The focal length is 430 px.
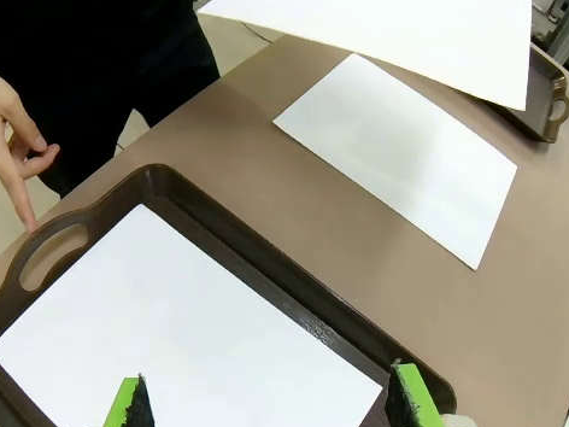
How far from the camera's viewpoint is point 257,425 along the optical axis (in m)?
0.339

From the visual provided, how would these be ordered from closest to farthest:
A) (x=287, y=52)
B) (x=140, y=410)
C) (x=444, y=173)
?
(x=140, y=410)
(x=444, y=173)
(x=287, y=52)

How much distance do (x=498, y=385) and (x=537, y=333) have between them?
0.095m

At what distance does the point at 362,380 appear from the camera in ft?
1.235

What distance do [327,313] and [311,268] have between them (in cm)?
5.1

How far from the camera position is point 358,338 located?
393 mm

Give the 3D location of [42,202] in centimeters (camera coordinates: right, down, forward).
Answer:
(-88.7, -6.0, 143.3)

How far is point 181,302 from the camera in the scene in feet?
1.254

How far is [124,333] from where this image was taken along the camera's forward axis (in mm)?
356

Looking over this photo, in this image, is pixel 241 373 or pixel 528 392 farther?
pixel 528 392

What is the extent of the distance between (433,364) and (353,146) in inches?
10.76

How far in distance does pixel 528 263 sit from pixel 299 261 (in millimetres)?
310

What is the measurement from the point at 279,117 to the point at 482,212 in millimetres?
286

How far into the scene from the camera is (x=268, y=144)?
50.3cm

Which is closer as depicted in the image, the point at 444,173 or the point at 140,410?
the point at 140,410

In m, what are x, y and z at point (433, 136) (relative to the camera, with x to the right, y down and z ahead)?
(0.206, -0.108, 0.574)

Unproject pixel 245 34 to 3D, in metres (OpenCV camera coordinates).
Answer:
(-0.186, -0.915, 2.086)

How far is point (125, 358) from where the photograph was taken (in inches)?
13.59

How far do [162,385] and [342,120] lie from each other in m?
0.385

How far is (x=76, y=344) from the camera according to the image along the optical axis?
34.1cm

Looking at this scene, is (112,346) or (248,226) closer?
(112,346)

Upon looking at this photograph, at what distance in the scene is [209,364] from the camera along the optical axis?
1.174 ft

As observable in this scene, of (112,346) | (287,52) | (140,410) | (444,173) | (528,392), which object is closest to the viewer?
(140,410)
